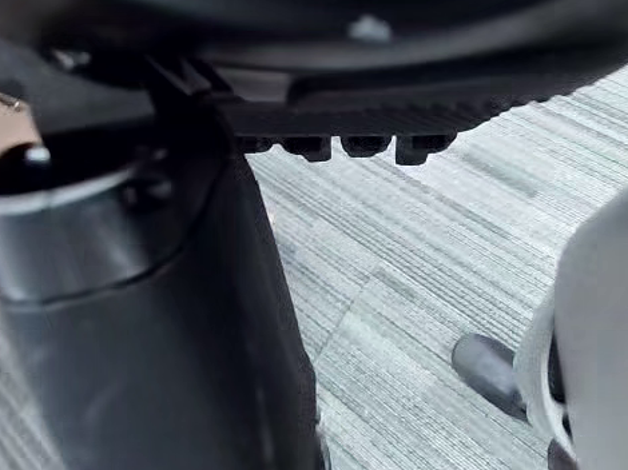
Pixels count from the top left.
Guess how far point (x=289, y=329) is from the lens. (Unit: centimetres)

Roughly 7.9 centimetres

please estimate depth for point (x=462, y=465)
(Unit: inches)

Roughly 21.7 inches

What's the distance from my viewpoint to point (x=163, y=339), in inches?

Roughly 1.9 inches

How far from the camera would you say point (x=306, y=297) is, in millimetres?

Roughly 665 millimetres

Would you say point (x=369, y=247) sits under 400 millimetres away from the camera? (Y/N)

N

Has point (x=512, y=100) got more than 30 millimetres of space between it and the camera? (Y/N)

Y

